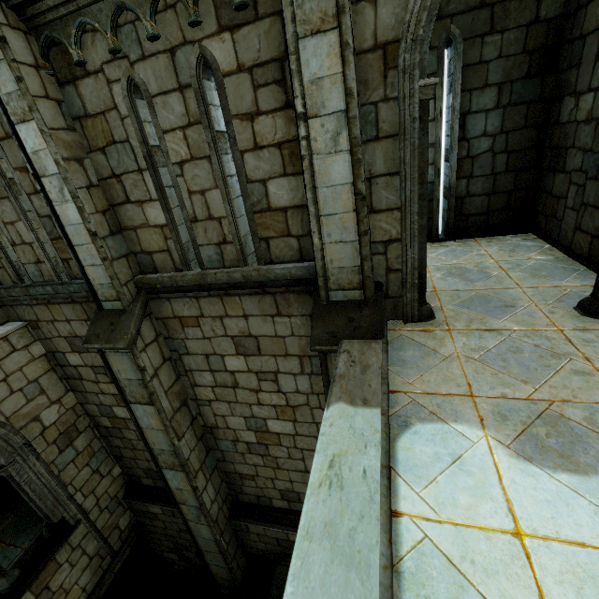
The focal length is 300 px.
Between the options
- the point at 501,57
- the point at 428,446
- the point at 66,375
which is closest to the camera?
the point at 428,446

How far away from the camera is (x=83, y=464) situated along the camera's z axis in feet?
23.2

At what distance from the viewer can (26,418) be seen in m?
6.03

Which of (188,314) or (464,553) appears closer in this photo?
(464,553)

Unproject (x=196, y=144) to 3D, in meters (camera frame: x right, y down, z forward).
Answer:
(-1.28, -1.92, 3.71)

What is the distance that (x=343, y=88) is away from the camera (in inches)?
108

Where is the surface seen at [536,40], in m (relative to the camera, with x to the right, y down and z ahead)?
(3.74, -4.07, 4.71)

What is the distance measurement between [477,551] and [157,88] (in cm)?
505

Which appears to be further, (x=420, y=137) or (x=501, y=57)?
(x=501, y=57)

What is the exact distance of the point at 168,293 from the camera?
4.74 m

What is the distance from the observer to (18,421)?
589 cm

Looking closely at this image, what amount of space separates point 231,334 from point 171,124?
9.92 ft

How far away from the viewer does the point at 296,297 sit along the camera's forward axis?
4.29 meters

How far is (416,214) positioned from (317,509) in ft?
9.30

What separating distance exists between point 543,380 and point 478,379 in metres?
0.51

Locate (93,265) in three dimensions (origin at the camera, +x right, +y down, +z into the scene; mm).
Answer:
(-3087, -511, 4480)

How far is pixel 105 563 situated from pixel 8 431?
4.52 m

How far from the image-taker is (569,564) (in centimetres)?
154

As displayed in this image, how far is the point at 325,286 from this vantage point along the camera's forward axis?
3678 mm

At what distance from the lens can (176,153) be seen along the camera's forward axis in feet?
12.5

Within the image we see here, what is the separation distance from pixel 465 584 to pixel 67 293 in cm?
642

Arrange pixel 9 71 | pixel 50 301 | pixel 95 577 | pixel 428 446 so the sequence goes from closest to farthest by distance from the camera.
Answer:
1. pixel 428 446
2. pixel 9 71
3. pixel 50 301
4. pixel 95 577

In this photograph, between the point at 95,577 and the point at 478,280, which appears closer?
the point at 478,280
